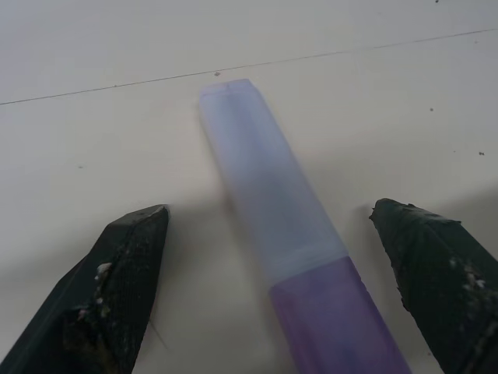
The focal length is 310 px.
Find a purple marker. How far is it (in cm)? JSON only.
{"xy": [334, 327], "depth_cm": 7.8}
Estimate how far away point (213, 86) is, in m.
0.14
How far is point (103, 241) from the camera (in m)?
0.07
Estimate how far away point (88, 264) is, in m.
0.06
